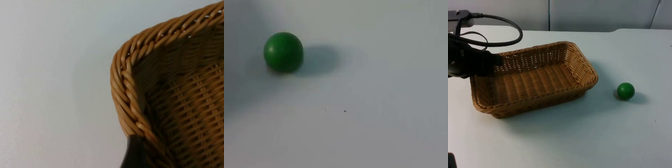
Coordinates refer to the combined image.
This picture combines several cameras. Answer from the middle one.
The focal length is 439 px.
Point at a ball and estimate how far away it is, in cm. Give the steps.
Pixel: (283, 52)
Edge pixels: (283, 32), (283, 73)
Span in pixels = 73 - 32 = 41 px
Actual span ≈ 4.6 cm
Depth = focal length × actual span / span in pixels = 439 × 4.6 / 41 = 49.3 cm
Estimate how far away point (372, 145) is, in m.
0.424
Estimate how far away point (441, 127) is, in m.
0.427
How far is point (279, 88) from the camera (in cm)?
48.3
